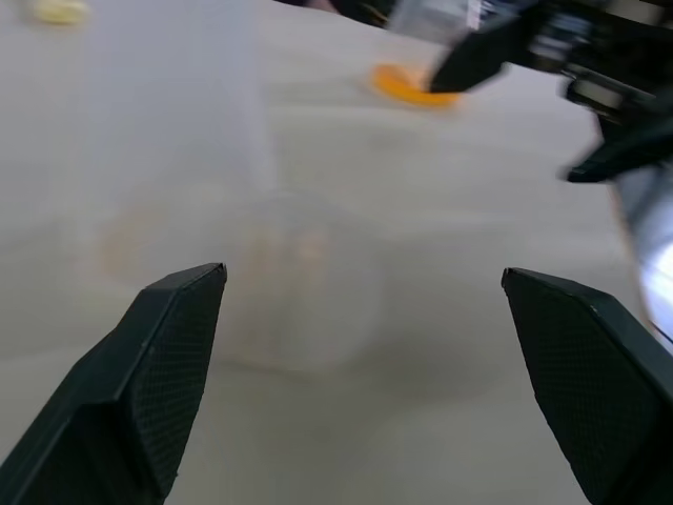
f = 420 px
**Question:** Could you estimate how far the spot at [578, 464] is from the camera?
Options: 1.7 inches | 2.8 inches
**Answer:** 2.8 inches

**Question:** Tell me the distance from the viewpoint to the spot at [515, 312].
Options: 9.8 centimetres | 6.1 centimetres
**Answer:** 9.8 centimetres

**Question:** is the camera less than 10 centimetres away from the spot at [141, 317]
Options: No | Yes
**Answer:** Yes

